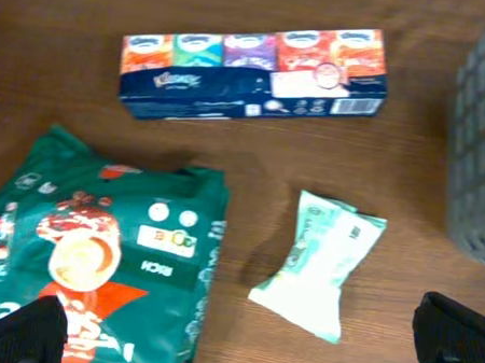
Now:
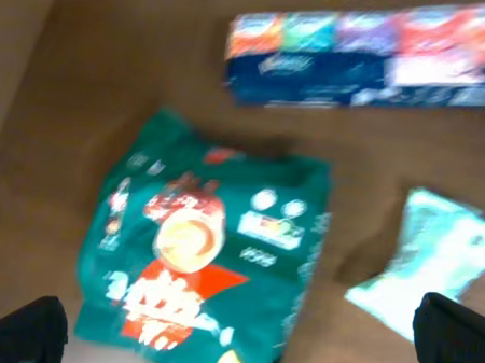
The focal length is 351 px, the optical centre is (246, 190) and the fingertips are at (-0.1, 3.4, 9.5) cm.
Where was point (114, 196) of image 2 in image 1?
[0, 221]
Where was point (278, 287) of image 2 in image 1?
[177, 296]
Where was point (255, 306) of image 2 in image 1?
[156, 318]
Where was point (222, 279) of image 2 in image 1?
[121, 295]
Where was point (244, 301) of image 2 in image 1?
[144, 314]
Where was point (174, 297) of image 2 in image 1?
[72, 320]
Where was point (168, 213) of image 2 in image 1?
[62, 233]
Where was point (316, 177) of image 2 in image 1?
[209, 187]
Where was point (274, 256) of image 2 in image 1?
[170, 267]
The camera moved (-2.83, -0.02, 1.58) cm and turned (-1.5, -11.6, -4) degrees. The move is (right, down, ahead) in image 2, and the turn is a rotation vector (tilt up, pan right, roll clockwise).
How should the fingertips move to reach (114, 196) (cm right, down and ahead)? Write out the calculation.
Same point in image 1: (0, 221)
Lens distortion: small, but the shift is too small to rely on once the turn is undone
Depth ≈ 31.7 cm
Right of the camera = (x - centre x) · depth / focal length = (114 - 246) · 31.7 / 351 = -11.9 cm
Down from the camera = (y - centre y) · depth / focal length = (196 - 190) · 31.7 / 351 = 0.5 cm
Offset = (right, down, depth) - fingertips = (-11.9, 0.5, 31.7) - (-0.1, 3.4, 9.5) = (-11.8, -2.9, 22.2) cm
Would closing now pinch that exact spot? no
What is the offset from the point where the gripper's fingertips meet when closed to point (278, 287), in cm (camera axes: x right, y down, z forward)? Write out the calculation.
Same point in image 1: (177, 296)
Lens distortion: small
Corrected for the turn = (177, 296) rotated by (1.5, 11.6, 4) degrees = (242, 281)
Parallax in x = 242 - 278 = -36 px
Pixels from centre = 242 - 246 = -4 px
Depth = (focal length · move right - pixels from centre · move ahead) / parallax = (351 · (-2.83) - (-4) · 1.58) / (-36) = (-993.33 - (-6.32)) / (-36) = -987.01 / (-36) = 27.4 cm
Right of the camera = (x - centre x) · depth / focal length = (278 - 246) · 27.4 / 351 = 2.5 cm
Down from the camera = (y - centre y) · depth / focal length = (287 - 190) · 27.4 / 351 = 7.6 cm
Offset = (right, down, depth) - fingertips = (2.5, 7.6, 27.4) - (-0.1, 3.4, 9.5) = (2.6, 4.2, 17.9) cm
Would closing now pinch that exact spot? no
